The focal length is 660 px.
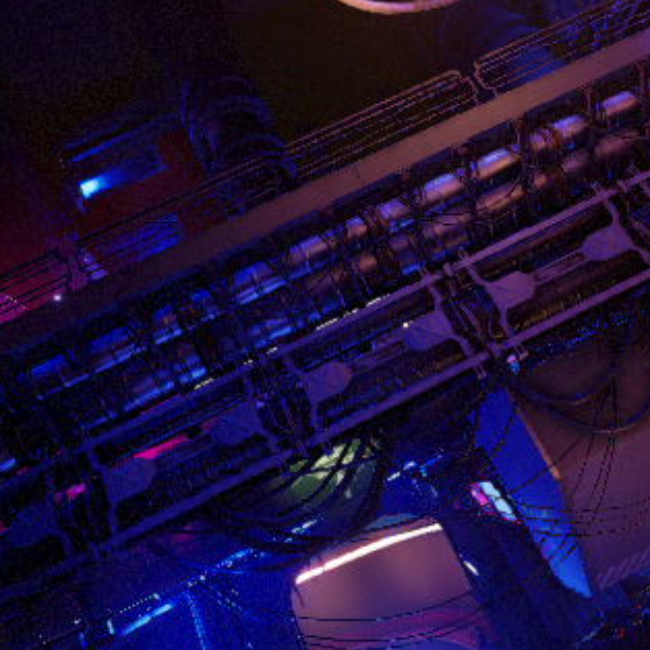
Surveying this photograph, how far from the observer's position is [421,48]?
6366 cm

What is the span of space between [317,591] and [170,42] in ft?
205

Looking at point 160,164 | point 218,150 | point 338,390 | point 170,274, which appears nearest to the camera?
point 170,274

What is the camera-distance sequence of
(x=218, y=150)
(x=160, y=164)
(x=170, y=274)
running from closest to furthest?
1. (x=170, y=274)
2. (x=218, y=150)
3. (x=160, y=164)

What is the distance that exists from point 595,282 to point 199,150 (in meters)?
47.3

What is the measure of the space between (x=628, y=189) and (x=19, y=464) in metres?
16.5

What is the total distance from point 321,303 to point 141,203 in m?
55.5

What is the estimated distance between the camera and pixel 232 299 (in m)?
15.8

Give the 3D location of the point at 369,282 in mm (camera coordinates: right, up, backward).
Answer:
(1113, 1172, -16915)

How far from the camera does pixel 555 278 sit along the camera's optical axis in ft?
55.0

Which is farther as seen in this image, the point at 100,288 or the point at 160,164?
the point at 160,164

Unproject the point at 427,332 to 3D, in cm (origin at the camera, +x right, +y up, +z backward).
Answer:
(243, -6, -1615)

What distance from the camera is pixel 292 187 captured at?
5045 centimetres

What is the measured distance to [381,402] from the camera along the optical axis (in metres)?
15.8

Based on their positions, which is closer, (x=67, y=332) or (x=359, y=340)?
(x=67, y=332)

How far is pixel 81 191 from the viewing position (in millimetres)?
67192

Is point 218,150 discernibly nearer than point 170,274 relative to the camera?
No

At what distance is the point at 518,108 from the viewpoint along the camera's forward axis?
1527 centimetres

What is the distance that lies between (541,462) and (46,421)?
12851mm

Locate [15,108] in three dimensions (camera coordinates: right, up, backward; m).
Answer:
(-35.18, 24.60, -71.26)

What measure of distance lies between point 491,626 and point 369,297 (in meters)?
40.2

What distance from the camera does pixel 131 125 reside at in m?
68.8

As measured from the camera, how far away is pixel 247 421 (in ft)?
52.3
